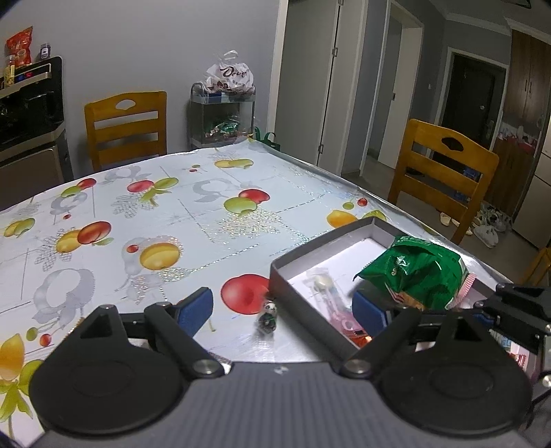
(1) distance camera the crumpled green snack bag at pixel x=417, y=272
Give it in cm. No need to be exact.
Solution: 22 cm
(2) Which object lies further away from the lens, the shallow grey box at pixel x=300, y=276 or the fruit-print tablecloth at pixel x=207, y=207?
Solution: The fruit-print tablecloth
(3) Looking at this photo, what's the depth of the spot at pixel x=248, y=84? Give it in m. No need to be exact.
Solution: 1.19 m
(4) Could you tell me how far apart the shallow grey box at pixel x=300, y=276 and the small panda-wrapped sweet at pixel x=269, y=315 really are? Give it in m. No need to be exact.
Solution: 0.07 m
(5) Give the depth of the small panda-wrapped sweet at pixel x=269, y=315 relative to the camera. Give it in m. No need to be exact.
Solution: 0.23 m
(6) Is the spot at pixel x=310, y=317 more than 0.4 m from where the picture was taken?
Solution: No
